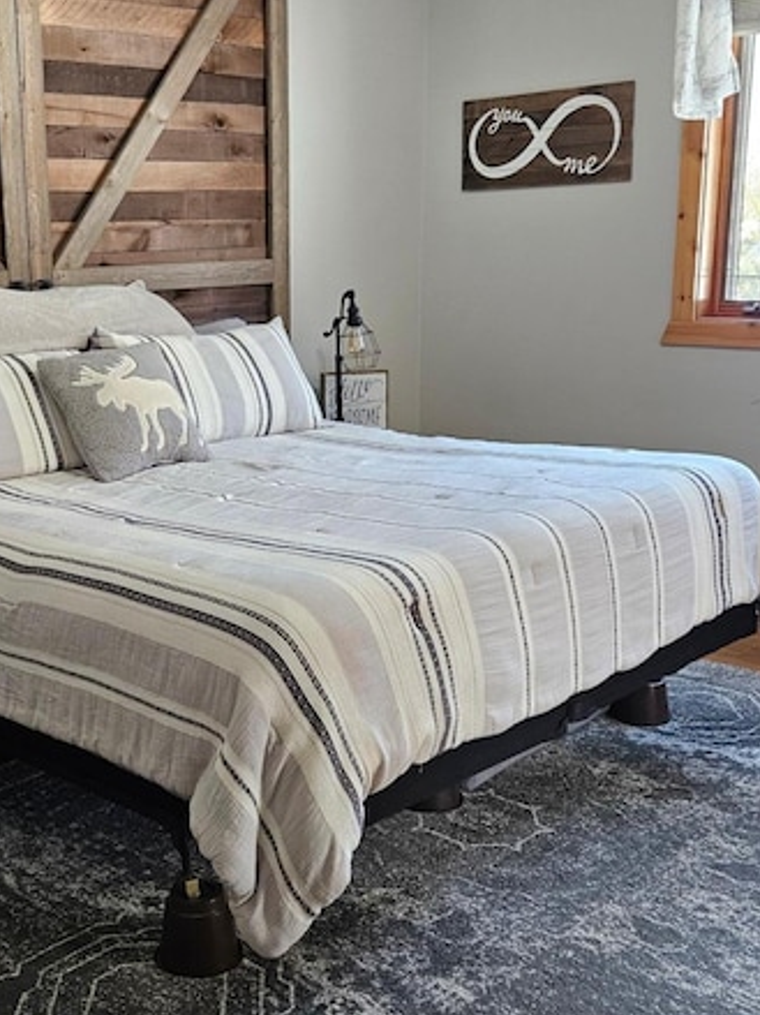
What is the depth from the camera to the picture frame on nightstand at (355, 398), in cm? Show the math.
Edge pixels: (320, 397), (388, 397)
Real span across the line of sight ≈ 26.3 cm
Span in the image = 388 - 320 = 68 px
Focal length ≈ 1280 px
Depth = focal length × real span / span in the image = 1280 × 26.3 / 68 = 495.1 cm
